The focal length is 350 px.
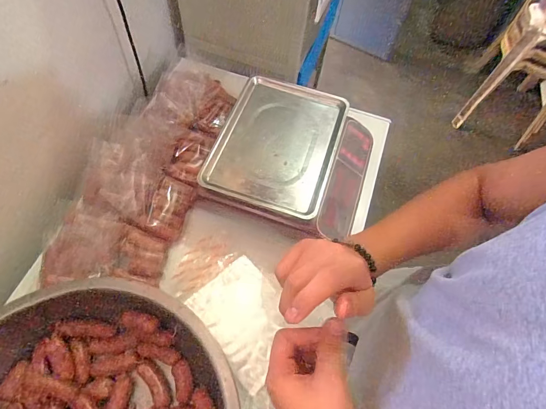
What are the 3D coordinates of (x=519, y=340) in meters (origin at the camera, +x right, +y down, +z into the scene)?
(0.152, 0.084, 0.215)

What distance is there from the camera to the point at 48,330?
1.888 ft

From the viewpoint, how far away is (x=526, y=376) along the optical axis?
0.653 ft

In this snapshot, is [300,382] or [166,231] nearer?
[300,382]

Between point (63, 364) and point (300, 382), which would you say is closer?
point (300, 382)

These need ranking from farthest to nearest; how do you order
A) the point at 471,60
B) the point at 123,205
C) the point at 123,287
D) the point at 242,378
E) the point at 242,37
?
the point at 471,60
the point at 242,37
the point at 123,205
the point at 242,378
the point at 123,287

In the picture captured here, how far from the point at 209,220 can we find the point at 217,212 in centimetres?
2.6

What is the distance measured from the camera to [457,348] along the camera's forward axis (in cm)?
26.2

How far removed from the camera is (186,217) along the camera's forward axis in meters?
0.733

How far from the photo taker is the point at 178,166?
765 mm

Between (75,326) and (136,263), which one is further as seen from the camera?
(136,263)

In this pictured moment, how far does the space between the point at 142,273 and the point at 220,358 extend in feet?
0.832

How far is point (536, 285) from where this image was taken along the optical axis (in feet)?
0.734

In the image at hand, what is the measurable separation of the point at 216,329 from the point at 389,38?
2054 millimetres

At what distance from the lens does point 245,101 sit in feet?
2.546

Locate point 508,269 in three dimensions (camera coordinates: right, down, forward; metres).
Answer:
(0.169, 0.047, 0.251)

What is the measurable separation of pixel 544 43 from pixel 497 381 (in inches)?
75.96

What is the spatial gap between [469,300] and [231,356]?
455 mm

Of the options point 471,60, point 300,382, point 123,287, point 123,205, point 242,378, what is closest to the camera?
point 300,382

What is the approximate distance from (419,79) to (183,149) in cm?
189.1

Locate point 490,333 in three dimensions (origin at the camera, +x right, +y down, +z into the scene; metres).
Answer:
(0.149, 0.088, 0.239)

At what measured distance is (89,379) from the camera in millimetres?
575

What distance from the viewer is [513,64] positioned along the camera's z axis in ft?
5.509
